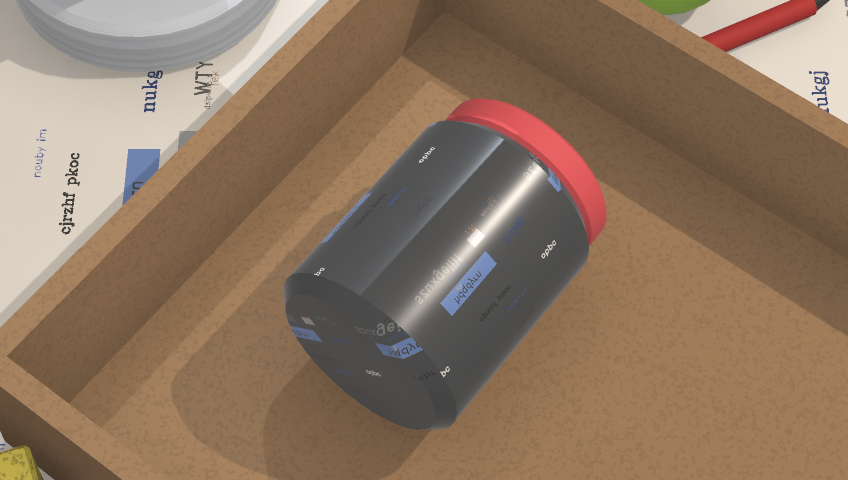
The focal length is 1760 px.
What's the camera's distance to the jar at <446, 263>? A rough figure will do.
27 in from the camera.
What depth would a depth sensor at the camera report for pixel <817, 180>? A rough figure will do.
Close to 29 in.
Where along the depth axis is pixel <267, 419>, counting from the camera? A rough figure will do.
29 in from the camera.
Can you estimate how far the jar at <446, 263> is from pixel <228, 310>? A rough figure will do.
I get 5 in.
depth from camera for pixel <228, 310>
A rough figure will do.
Somewhere near 30 in.
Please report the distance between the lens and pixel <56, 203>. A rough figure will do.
Maybe 31 in.
